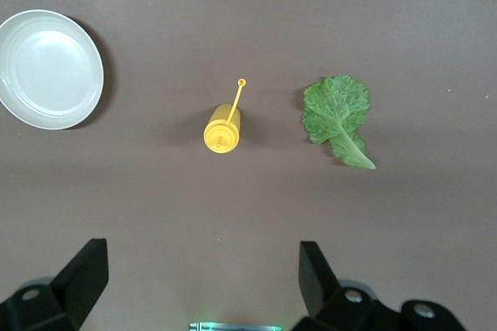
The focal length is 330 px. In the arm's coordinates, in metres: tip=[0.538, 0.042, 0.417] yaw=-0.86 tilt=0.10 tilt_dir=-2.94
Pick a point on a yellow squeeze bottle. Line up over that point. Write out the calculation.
Yellow squeeze bottle: at (221, 134)
Going straight down, the gripper lands at: (228, 133)
Error right in the image ≈ -0.009 m
Error up in the image ≈ -0.001 m
Image right, in the arm's axes = (cos(yaw), sin(yaw)) = (cos(-0.86), sin(-0.86)) = (0.652, -0.758)
Image up, in the arm's axes = (-sin(yaw), cos(yaw)) = (0.758, 0.652)
Move = error right · image right + error up · image up = -0.009 · (0.652, -0.758) + (-0.001) · (0.758, 0.652) = (-0.007, 0.006) m
Goal = tip + move = (0.538, 0.042) + (-0.007, 0.006) = (0.531, 0.048) m
Distance to move = √((-0.007)² + 0.006²) = 0.009 m
Lined up before the move (within 0.02 m)? 0.009 < 0.02, so yes
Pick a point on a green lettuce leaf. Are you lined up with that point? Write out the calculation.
Green lettuce leaf: at (338, 106)
Going straight down, the gripper lands at: (228, 133)
Error right in the image ≈ 0.177 m
Error up in the image ≈ 0.016 m
Image right, in the arm's axes = (cos(yaw), sin(yaw)) = (cos(-0.86), sin(-0.86)) = (0.652, -0.758)
Image up, in the arm's axes = (-sin(yaw), cos(yaw)) = (0.758, 0.652)
Move = error right · image right + error up · image up = 0.177 · (0.652, -0.758) + 0.016 · (0.758, 0.652) = (0.128, -0.124) m
Goal = tip + move = (0.538, 0.042) + (0.128, -0.124) = (0.666, -0.082) m
Distance to move = √(0.128² + (-0.124)²) = 0.178 m
Lined up (within 0.02 m)? 0.178 ≥ 0.02, so no
